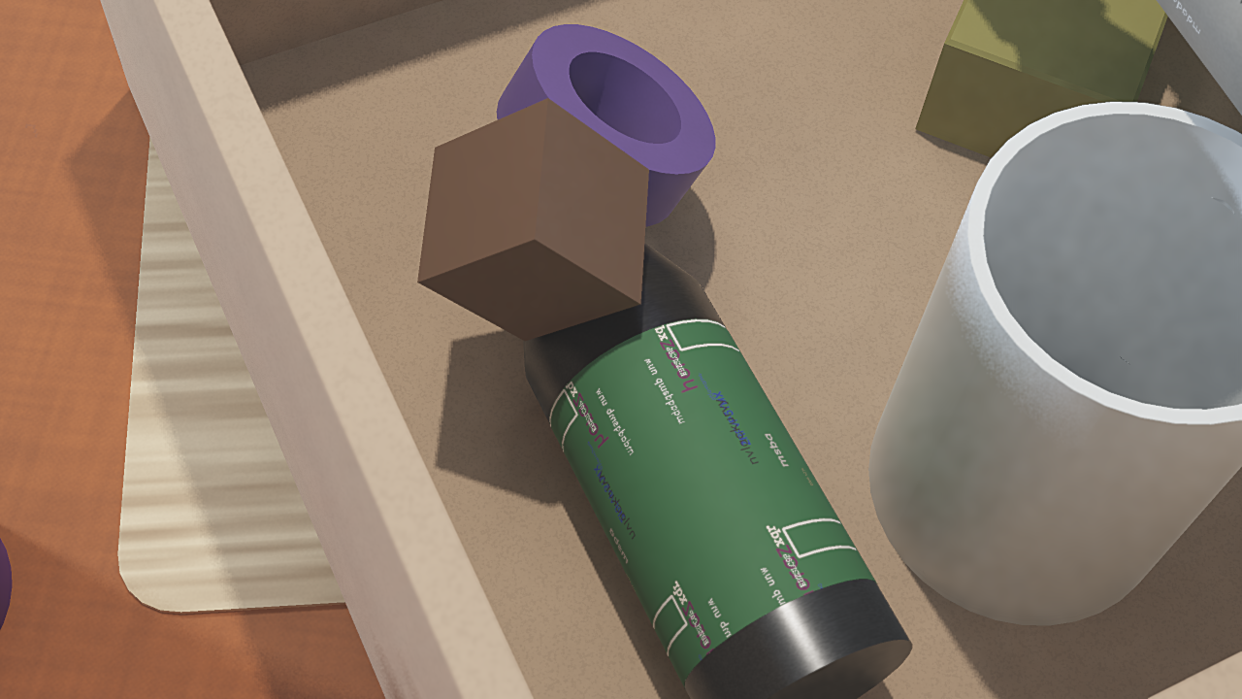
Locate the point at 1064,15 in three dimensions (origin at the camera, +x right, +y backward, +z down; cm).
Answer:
(11.9, -43.1, -9.0)

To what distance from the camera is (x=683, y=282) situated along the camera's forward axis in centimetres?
37.8

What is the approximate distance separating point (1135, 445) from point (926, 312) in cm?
6.3

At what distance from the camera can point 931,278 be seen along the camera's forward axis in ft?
1.422

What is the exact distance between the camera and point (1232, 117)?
46.7 centimetres

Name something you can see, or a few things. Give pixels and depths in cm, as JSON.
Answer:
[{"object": "cube", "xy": [536, 222], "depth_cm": 33.3}]

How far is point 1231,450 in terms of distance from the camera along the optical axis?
31.0 centimetres

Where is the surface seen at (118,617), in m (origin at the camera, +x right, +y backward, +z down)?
(-0.118, -0.379, 0.063)

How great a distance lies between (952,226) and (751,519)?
13.7 centimetres

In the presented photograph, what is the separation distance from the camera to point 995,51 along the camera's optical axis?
42.3 centimetres

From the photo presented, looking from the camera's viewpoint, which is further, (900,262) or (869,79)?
(869,79)

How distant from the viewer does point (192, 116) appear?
265mm

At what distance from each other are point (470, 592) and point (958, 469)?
0.549 feet

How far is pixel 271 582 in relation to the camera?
15.10 inches

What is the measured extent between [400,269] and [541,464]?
0.068 meters

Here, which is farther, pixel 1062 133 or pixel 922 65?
pixel 922 65

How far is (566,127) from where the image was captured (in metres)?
0.349

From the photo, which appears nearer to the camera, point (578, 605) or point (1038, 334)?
point (578, 605)
